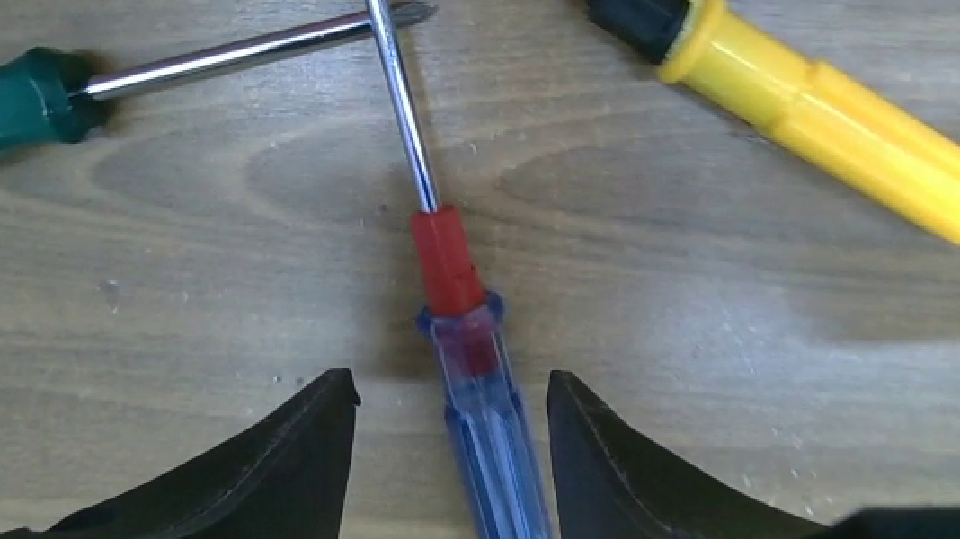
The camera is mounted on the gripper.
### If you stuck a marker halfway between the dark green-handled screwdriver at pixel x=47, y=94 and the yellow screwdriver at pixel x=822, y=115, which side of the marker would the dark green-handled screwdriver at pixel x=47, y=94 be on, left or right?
left

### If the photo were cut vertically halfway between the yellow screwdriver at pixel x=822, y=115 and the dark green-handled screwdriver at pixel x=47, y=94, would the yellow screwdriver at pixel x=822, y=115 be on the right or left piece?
right

